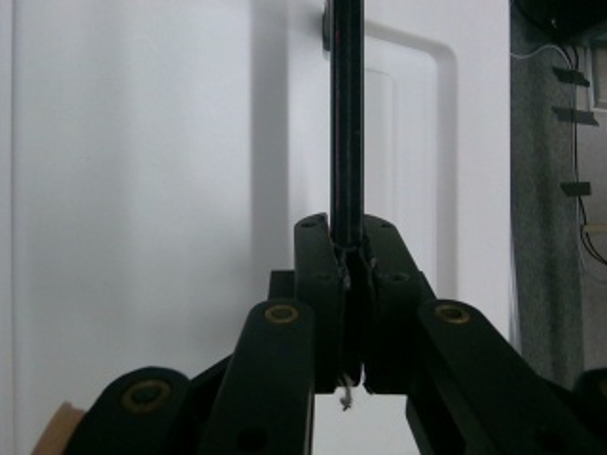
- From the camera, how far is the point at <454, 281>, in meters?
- 0.22 m
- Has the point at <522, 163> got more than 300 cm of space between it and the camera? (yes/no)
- No
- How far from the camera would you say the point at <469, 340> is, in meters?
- 0.07 m
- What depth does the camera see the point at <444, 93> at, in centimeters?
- 22 cm
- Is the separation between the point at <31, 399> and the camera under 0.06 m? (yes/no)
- No
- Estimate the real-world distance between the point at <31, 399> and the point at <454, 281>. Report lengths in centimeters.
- 19 cm
